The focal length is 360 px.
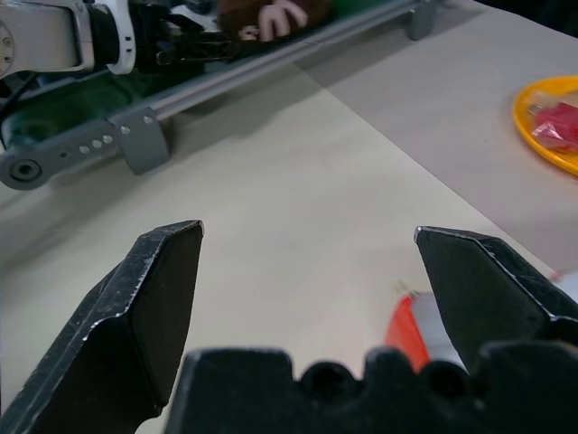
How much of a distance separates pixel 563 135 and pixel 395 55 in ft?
0.834

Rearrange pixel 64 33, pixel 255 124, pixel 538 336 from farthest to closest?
pixel 255 124 > pixel 64 33 > pixel 538 336

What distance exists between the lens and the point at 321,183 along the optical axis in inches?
13.97

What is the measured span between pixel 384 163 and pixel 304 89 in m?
0.168

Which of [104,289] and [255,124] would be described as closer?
[104,289]

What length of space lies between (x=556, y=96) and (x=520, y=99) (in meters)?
0.036

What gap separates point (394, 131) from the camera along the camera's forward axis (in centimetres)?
40.4

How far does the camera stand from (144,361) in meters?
0.062

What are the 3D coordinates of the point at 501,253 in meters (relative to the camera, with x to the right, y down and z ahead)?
(0.045, 0.008, 0.073)

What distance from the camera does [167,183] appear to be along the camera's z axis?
0.369 m

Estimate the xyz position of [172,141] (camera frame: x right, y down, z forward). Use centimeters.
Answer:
(-12.8, -8.6, 40.9)

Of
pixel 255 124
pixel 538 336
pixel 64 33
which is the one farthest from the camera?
pixel 255 124

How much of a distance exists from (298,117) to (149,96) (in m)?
0.173

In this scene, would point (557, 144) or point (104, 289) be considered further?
point (557, 144)

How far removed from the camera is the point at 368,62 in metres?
0.502

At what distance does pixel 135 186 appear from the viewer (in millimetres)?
369

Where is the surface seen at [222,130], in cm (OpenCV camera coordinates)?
(-7.3, -10.1, 41.9)

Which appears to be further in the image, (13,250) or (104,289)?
(13,250)

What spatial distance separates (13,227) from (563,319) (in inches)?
16.42

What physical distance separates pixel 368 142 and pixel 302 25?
0.148 m

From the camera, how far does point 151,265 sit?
68 mm

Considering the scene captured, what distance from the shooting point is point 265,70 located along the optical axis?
1.264ft

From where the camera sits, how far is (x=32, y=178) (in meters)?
0.298
